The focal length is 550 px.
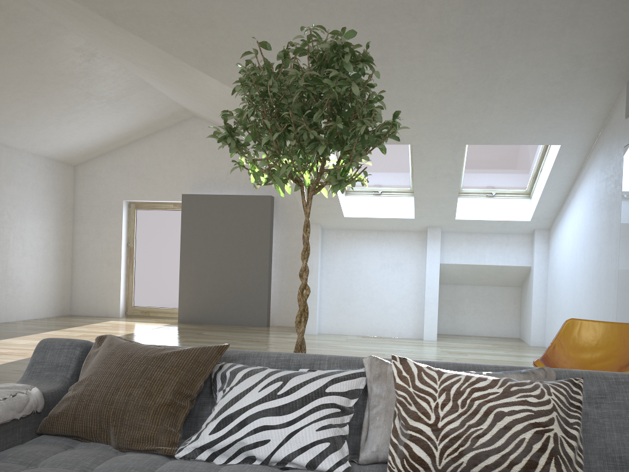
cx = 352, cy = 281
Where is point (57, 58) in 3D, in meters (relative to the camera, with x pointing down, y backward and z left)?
(-2.78, -6.78, 3.67)

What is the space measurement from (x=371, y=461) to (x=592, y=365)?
2.57m

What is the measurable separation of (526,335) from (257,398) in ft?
24.0

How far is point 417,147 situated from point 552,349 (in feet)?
11.0

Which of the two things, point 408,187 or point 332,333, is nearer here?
point 408,187

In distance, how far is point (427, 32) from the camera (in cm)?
473

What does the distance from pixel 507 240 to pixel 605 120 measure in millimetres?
2818

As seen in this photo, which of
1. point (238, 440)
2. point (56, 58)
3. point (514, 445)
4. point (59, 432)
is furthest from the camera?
point (56, 58)

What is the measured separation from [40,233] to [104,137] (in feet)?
6.44

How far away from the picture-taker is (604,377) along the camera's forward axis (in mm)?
1812

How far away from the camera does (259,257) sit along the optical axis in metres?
9.31

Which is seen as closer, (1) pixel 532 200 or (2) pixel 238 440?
(2) pixel 238 440

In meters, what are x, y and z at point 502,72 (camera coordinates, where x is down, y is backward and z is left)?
(-1.95, -5.11, -1.41)

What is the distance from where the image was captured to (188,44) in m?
5.11

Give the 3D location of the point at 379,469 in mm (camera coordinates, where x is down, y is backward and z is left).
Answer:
(557, -1611, -82)

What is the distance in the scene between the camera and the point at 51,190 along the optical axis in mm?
9533

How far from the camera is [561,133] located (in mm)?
5863

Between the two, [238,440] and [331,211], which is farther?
[331,211]

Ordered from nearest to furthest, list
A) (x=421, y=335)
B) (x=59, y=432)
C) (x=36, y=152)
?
(x=59, y=432), (x=421, y=335), (x=36, y=152)

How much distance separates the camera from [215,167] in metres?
9.73

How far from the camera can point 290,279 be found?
9555 mm

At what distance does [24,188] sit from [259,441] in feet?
29.9

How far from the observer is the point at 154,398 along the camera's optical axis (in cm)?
174
